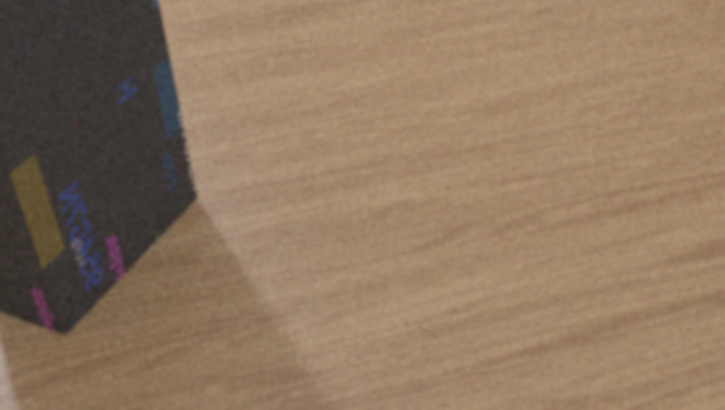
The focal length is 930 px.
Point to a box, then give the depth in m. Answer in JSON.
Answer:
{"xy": [33, 59], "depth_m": 0.325}

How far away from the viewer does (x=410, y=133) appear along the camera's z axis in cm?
47.4

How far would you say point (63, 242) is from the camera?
36.6 centimetres

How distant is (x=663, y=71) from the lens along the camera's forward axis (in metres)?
0.506

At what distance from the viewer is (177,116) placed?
1.346ft
